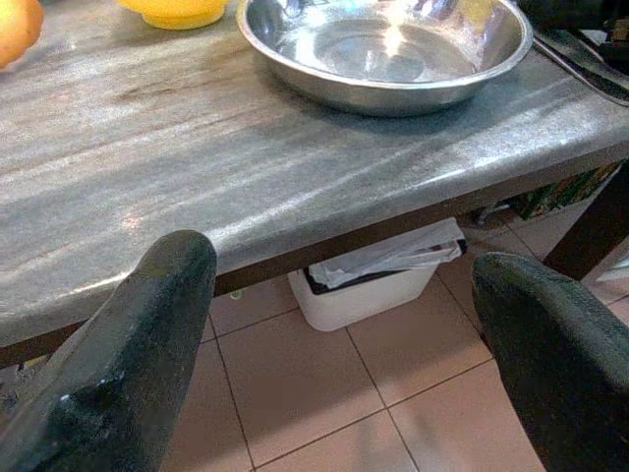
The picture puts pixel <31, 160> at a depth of 187 mm.
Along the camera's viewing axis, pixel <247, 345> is 864 mm out.
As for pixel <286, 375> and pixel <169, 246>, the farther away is pixel <286, 375>.
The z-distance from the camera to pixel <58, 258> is 155 mm.
